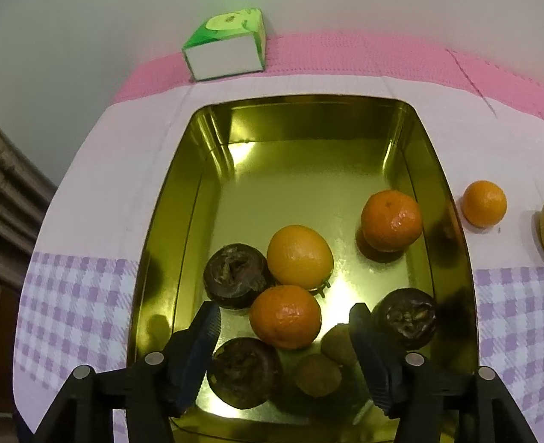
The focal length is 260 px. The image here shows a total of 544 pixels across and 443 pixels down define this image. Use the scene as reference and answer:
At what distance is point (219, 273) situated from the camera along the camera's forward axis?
0.143 metres

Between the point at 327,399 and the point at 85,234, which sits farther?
the point at 85,234

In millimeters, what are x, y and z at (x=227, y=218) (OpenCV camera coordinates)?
(-32, -2, 191)

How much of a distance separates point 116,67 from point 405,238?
1.856ft

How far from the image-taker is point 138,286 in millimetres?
123

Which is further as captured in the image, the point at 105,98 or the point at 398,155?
the point at 105,98

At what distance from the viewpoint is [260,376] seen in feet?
0.383

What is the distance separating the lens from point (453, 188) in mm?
179

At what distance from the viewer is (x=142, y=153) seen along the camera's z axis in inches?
9.77

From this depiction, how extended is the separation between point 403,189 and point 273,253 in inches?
4.56

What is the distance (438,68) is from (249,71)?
0.266 meters

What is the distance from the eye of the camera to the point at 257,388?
0.114 metres

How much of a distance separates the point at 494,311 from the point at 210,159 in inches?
10.07

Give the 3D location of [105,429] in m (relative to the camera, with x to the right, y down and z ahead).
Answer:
(-0.046, 0.054, 0.043)

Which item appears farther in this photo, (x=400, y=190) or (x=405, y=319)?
(x=400, y=190)

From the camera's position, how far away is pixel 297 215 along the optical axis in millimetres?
185

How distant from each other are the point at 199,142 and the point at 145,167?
0.076 meters

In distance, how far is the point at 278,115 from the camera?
0.648 ft

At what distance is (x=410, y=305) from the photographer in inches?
4.84

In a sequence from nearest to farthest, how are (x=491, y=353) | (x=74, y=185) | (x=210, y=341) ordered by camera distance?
(x=210, y=341) < (x=491, y=353) < (x=74, y=185)

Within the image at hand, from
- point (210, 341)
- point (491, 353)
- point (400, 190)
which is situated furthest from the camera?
point (400, 190)

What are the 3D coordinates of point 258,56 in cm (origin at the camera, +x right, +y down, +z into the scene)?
(-1.9, -20.4, 27.9)

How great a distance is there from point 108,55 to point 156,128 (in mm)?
307
